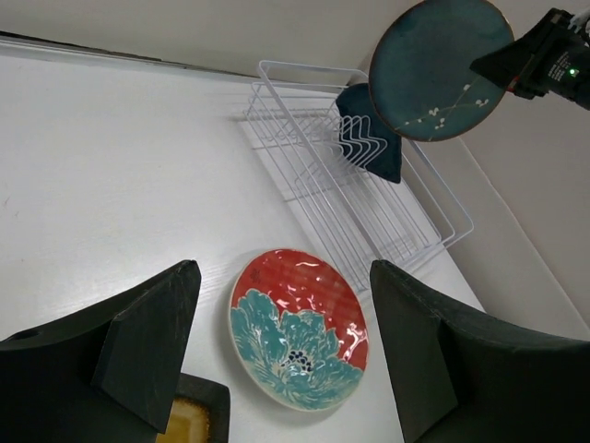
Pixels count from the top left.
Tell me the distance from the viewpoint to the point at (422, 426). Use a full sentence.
Along the camera's viewing axis, the point at (422, 426) is 9.1 centimeters out.

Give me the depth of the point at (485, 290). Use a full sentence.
From where the picture was taken, the point at (485, 290) is about 81.7 centimeters away.

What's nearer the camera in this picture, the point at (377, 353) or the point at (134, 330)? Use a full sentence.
Looking at the point at (377, 353) and the point at (134, 330), the camera sits closer to the point at (134, 330).

